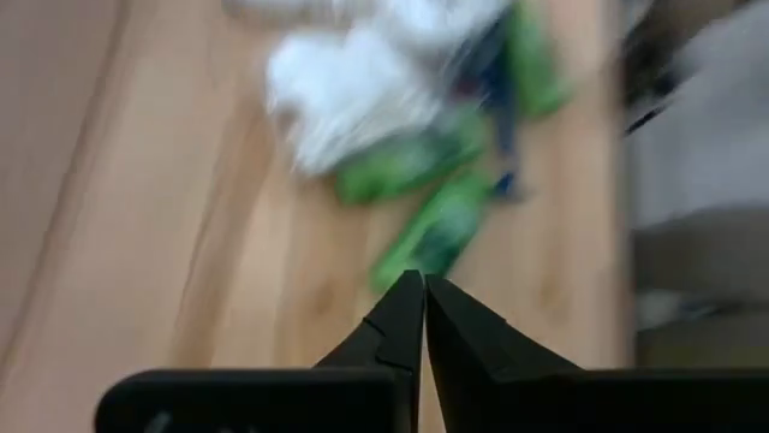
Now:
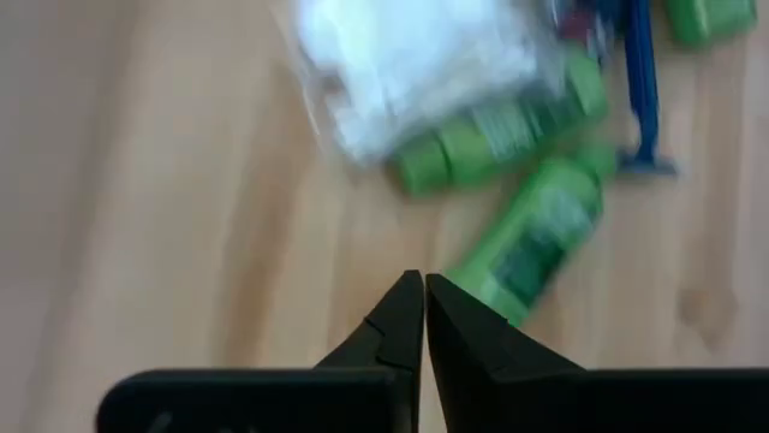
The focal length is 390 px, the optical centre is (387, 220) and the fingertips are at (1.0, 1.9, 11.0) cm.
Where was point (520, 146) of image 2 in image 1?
[425, 172]
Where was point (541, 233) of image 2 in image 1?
[442, 235]
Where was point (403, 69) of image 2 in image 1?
[347, 109]
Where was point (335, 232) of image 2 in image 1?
[288, 228]
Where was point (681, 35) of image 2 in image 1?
[527, 108]
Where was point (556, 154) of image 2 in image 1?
[451, 179]
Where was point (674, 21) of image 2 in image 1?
[525, 99]
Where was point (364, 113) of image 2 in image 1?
[317, 142]
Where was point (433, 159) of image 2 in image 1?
[364, 178]
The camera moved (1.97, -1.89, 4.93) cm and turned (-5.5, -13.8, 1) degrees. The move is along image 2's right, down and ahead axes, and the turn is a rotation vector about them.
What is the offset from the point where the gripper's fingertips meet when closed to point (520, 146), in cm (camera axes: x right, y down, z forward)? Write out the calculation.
Match in image 1: (425, 172)
Lens distortion: small
Corrected for the turn = (425, 172) rotated by (5.5, 13.8, -1) degrees = (524, 128)
Disparity in y = 128 − 146 = -18 px
Pixels from centre = 128 − 220 = -92 px
Depth = (focal length × move down − pixels from centre × move ahead) / disparity = (390 × (-1.89) − (-92) × 4.93) / (-18) = (-737.1 − (-453.56)) / (-18) = -283.54 / (-18) = 15.8 cm
Right of the camera = (x − centre x) × depth / focal length = (520 − 387) × 15.8 / 390 = 5.4 cm
Down from the camera = (y − centre y) × depth / focal length = (146 − 220) × 15.8 / 390 = -3.0 cm
Offset = (right, down, depth) − fingertips = (5.4, -3.0, 15.8) − (1.0, 1.9, 11.0) = (4.4, -4.9, 4.8) cm
Between the fingers? no
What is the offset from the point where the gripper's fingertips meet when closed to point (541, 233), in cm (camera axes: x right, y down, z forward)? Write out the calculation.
Match in image 1: (442, 235)
Lens distortion: small
Corrected for the turn = (442, 235) rotated by (5.5, 13.8, -1) degrees = (543, 195)
Disparity in y = 195 − 233 = -38 px
Pixels from centre = 195 − 220 = -25 px
Depth = (focal length × move down − pixels from centre × move ahead) / disparity = (390 × (-1.89) − (-25) × 4.93) / (-38) = (-737.1 − (-123.25)) / (-38) = -613.85 / (-38) = 16.2 cm
Right of the camera = (x − centre x) × depth / focal length = (541 − 387) × 16.2 / 390 = 6.4 cm
Down from the camera = (y − centre y) × depth / focal length = (233 − 220) × 16.2 / 390 = 0.5 cm
Offset = (right, down, depth) − fingertips = (6.4, 0.5, 16.2) − (1.0, 1.9, 11.0) = (5.4, -1.4, 5.2) cm
Between the fingers? no
